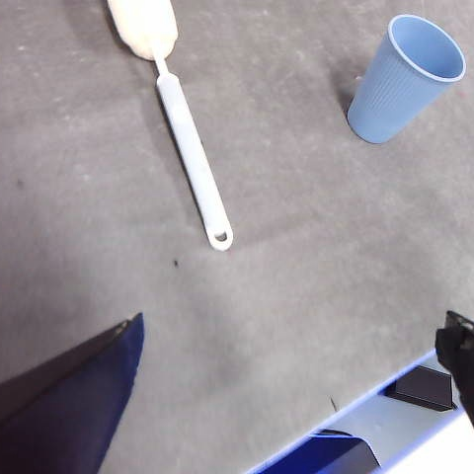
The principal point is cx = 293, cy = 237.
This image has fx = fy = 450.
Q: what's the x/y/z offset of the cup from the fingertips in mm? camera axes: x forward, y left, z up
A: 318, -134, 215
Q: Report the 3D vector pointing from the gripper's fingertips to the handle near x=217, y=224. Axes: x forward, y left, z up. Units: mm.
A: 224, 60, 37
